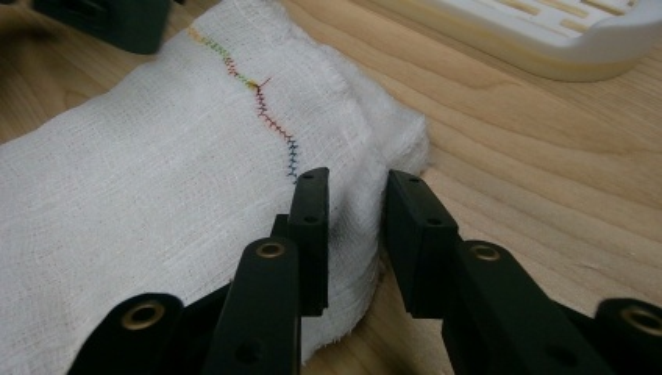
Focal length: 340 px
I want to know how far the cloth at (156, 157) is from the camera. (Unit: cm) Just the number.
11.6
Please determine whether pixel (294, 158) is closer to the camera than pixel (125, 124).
yes
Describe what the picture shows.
A black two-jawed gripper is positioned at the edge of a folded white cloth lying on a light wood-grain surface, with a pale slotted plastic item at the top right.
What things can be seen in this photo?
A white cloth with a line of colored stitching, a wooden surface, a pale slotted plastic item, the black gripper jaws, and part of a dark object at the top left.
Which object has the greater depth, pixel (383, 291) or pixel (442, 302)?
pixel (383, 291)
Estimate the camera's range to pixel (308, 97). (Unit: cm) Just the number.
12.2
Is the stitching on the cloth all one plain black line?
No, the stitching is multicolored, with parts in green, red and blue.
